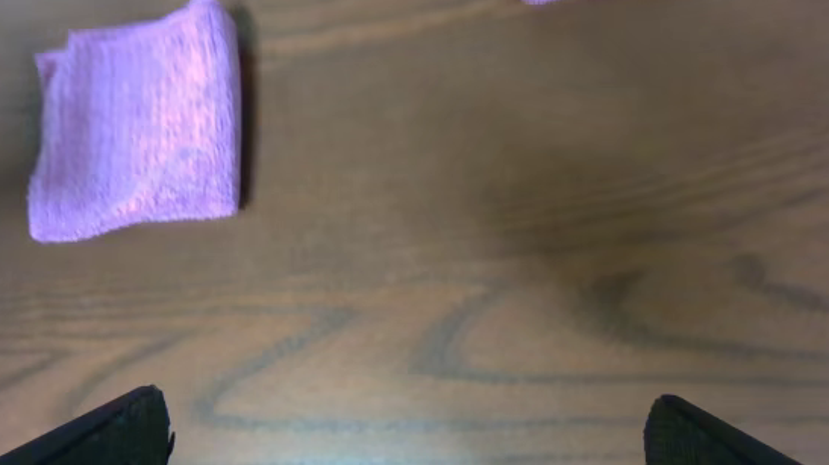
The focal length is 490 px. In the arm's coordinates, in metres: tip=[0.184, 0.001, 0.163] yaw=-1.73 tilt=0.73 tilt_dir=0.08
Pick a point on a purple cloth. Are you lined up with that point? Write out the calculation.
Purple cloth: pixel (140, 84)
Where the gripper would land if it went straight down: (472, 407)
Error right in the image ≈ -0.222 m
Error up in the image ≈ 0.213 m
Image right, in the arm's axes = (cos(yaw), sin(yaw)) = (cos(-1.73), sin(-1.73)) = (-0.159, -0.987)
Image up, in the arm's axes = (-sin(yaw), cos(yaw)) = (0.987, -0.159)
Move = error right · image right + error up · image up = -0.222 · (-0.159, -0.987) + 0.213 · (0.987, -0.159) = (0.246, 0.185) m
New position = tip + move = (0.184, 0.001) + (0.246, 0.185) = (0.430, 0.186) m
Distance to move = √(0.246² + 0.185²) = 0.308 m
Lined up (within 0.02 m)? 0.308 ≥ 0.02, so no
